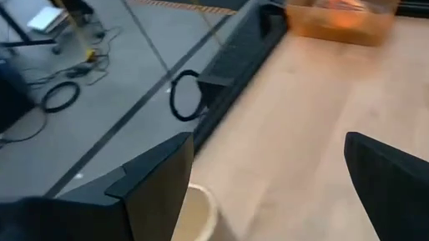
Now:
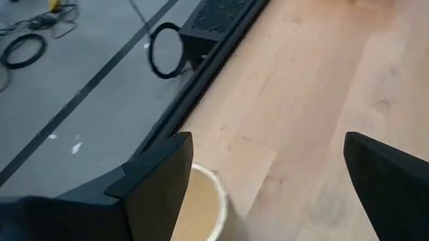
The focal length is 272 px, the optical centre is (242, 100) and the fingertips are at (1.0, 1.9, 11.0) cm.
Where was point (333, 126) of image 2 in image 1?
[319, 159]
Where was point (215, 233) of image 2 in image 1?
[205, 236]
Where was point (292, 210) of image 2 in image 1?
[281, 232]
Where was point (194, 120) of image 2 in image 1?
[203, 155]
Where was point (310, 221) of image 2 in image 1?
out of view
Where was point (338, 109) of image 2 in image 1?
[324, 146]
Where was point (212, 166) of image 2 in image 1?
[209, 186]
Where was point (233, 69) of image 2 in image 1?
[237, 112]
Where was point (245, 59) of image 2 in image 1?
[248, 103]
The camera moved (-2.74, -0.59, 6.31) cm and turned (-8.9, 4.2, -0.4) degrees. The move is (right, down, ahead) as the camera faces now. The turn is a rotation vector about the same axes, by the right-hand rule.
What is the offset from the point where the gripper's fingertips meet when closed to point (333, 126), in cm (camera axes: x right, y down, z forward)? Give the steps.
Match in image 1: (319, 159)
Lens distortion: small
With the camera's turn undone = (319, 159) rotated by (8.9, -4.2, 0.4) degrees = (296, 116)
Disparity in x = 296 - 333 = -37 px
Pixels from centre = 296 - 242 = 54 px
Depth = (focal length * move right - pixels from centre * move ahead) / disparity = (272 * (-2.74) - 54 * 6.31) / (-37) = (-745.28 - 340.74) / (-37) = -1086.02 / (-37) = 29.4 cm
Right of the camera = (x - centre x) * depth / focal length = (333 - 242) * 29.4 / 272 = 9.8 cm
Down from the camera = (y - centre y) * depth / focal length = (126 - 100) * 29.4 / 272 = 2.8 cm
Offset = (right, down, depth) - fingertips = (9.8, 2.8, 29.4) - (1.0, 1.9, 11.0) = (8.8, 0.9, 18.4) cm
Would closing now pinch that exact spot? no
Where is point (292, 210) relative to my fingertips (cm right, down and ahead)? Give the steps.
Match in image 1: (281, 232)
Lens distortion: small
With the camera's turn undone = (281, 232) rotated by (8.9, -4.2, 0.4) degrees = (258, 183)
Disparity in x = 258 - 292 = -34 px
Pixels from centre = 258 - 242 = 16 px
Depth = (focal length * move right - pixels from centre * move ahead) / disparity = (272 * (-2.74) - 16 * 6.31) / (-34) = (-745.28 - 100.96) / (-34) = -846.24 / (-34) = 24.9 cm
Right of the camera = (x - centre x) * depth / focal length = (292 - 242) * 24.9 / 272 = 4.6 cm
Down from the camera = (y - centre y) * depth / focal length = (210 - 100) * 24.9 / 272 = 10.1 cm
Offset = (right, down, depth) - fingertips = (4.6, 10.1, 24.9) - (1.0, 1.9, 11.0) = (3.6, 8.2, 13.9) cm
Would closing now pinch that exact spot? no
